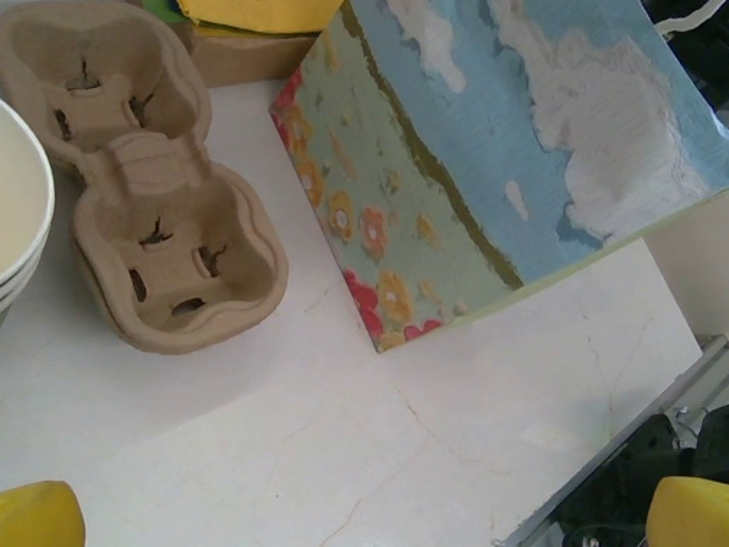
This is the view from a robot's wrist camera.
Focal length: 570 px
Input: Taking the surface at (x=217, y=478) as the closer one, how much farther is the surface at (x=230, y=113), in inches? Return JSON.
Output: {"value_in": 4.0}
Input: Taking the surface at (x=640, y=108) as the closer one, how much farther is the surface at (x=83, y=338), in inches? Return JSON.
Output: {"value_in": 3.4}
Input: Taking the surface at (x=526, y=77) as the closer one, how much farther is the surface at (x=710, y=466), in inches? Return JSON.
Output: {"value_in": 6.1}
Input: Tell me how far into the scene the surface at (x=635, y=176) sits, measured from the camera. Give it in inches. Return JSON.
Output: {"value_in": 9.3}
